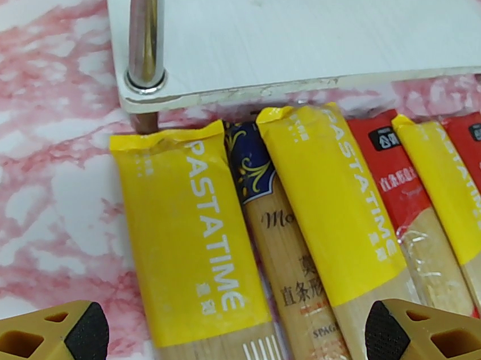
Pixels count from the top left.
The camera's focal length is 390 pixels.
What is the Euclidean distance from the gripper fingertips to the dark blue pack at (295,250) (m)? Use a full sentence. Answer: Right now, the dark blue pack at (295,250) is 0.182 m from the gripper tips.
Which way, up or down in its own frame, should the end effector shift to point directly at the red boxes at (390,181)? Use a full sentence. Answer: In the gripper frame, pointing straight at the red boxes at (390,181) requires the gripper to move down.
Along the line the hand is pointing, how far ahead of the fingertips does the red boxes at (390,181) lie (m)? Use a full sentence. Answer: Ignoring sideways offset, the red boxes at (390,181) are ahead of the fingertips along the tool axis by 0.187 m.
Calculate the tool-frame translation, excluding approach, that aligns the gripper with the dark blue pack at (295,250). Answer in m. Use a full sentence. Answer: The in-plane displacement from the gripper axis to the dark blue pack at (295,250) amounts to 0.055 m right and 0.110 m down.
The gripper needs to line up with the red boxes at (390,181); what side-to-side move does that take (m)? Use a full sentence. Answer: The side-to-side move that centers the gripper on the red boxes at (390,181) is 0.145 m right.
